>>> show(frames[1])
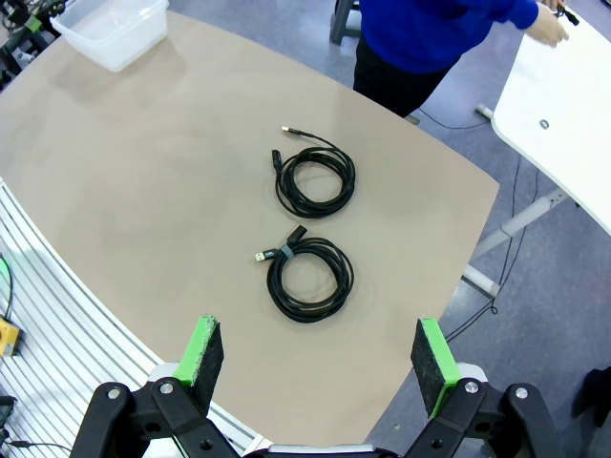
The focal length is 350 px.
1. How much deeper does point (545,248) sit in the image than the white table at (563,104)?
I'd say 32.3 in.
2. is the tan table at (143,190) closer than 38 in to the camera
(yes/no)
yes
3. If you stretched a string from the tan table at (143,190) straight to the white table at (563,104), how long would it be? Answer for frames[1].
Somewhere around 42.1 in.
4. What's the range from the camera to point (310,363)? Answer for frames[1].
About 18.9 in.
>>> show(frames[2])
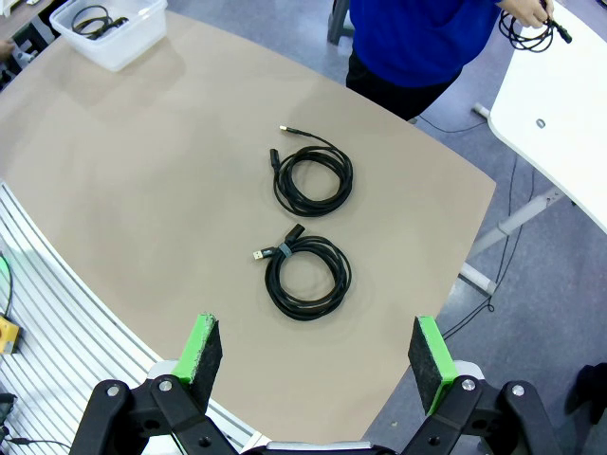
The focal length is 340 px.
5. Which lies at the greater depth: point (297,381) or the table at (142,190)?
It would be the table at (142,190).
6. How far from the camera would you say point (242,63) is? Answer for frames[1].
Approximately 26.1 in.
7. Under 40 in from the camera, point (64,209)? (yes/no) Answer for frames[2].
yes
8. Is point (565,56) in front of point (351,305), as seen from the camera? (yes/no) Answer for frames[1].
no
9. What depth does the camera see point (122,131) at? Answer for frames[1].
23.4 in.
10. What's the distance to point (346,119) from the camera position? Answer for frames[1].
Around 24.6 in.
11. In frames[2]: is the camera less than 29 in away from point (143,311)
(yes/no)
yes
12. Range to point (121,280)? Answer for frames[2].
Maybe 19.7 in.
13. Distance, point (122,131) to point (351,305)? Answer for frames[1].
Around 21.3 in, point to point.
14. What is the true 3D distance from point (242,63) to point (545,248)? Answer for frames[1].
About 68.2 in, straight-line.
